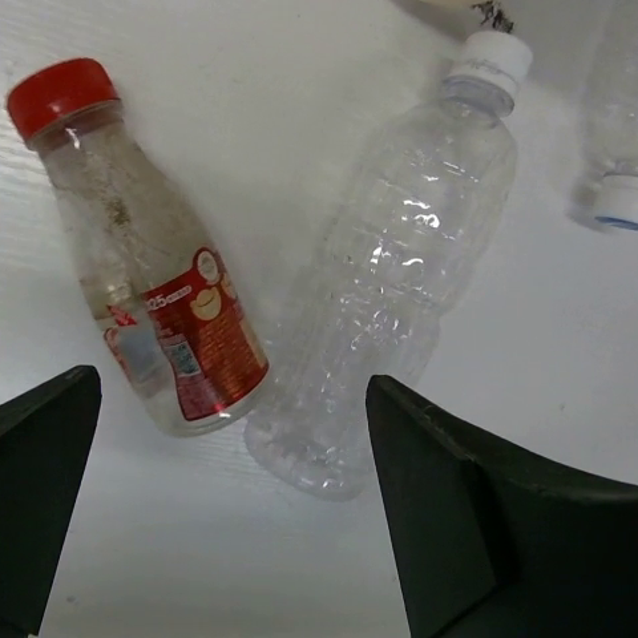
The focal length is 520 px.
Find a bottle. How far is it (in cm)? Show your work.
Location: (412, 229)
Endpoints: (283, 478), (507, 35)
Size in the image = √((507 - 283)² + (478 - 35)²) = 496 px
Real size ≈ 23.4 cm
Distance from the camera = focal length · real size / size in the image = 520 · 23.4 / 496 = 24.5 cm
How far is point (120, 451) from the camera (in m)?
0.259
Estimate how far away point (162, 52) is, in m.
0.222
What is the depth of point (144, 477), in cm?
26.5
